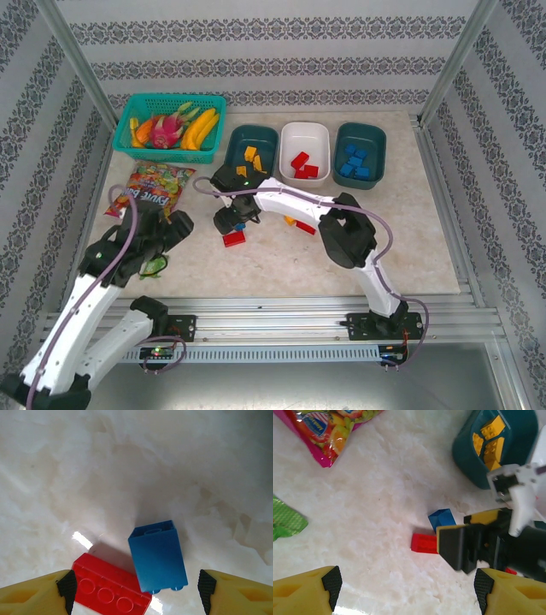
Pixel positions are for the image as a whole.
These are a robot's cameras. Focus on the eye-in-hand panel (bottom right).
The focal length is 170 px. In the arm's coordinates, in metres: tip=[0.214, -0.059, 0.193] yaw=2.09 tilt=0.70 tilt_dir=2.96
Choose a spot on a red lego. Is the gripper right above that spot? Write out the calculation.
Red lego: at (424, 543)
Going straight down, the gripper lands at: (350, 541)
Error right in the image ≈ 0.121 m
Error up in the image ≈ -0.004 m
Image right, in the arm's axes = (cos(yaw), sin(yaw)) = (cos(2.09), sin(2.09)) = (-0.496, 0.868)
Image up, in the arm's axes = (-sin(yaw), cos(yaw)) = (-0.868, -0.496)
Move = error right × image right + error up × image up = 0.121 × (-0.496, 0.868) + (-0.004) × (-0.868, -0.496) = (-0.057, 0.107) m
New position = tip + move = (0.214, -0.059) + (-0.057, 0.107) = (0.157, 0.048) m
Distance to move = √((-0.057)² + 0.107²) = 0.121 m
Lined up (within 0.02 m)? 0.121 ≥ 0.02, so no
